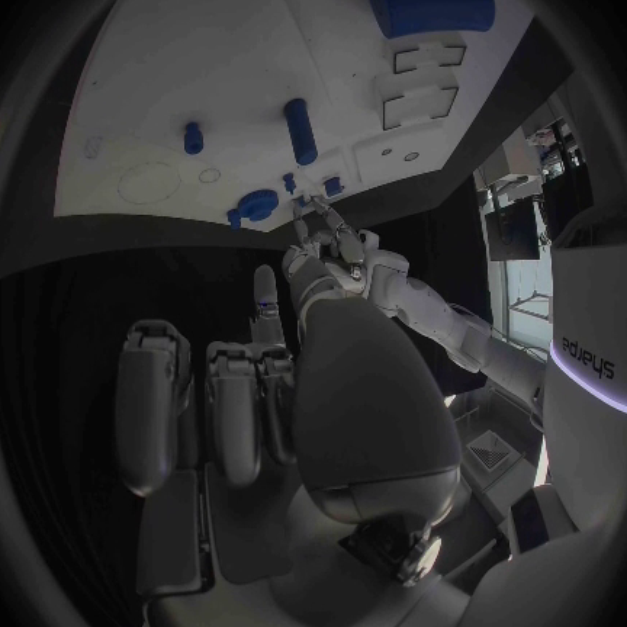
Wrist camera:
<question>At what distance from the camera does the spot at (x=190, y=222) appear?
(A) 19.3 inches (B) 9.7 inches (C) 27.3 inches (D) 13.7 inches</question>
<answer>(B) 9.7 inches</answer>
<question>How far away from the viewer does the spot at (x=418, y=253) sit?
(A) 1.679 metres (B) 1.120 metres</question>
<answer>(B) 1.120 metres</answer>
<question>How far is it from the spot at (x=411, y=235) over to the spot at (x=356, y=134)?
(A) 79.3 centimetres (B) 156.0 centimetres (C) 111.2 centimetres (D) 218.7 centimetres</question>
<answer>(C) 111.2 centimetres</answer>
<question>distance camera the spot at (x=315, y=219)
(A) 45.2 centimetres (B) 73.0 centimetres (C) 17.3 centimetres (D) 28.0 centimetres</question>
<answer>(A) 45.2 centimetres</answer>
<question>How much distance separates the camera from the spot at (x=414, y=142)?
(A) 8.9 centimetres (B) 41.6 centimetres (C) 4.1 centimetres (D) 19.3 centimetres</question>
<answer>(D) 19.3 centimetres</answer>
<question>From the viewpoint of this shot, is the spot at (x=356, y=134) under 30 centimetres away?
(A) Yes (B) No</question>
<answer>(A) Yes</answer>
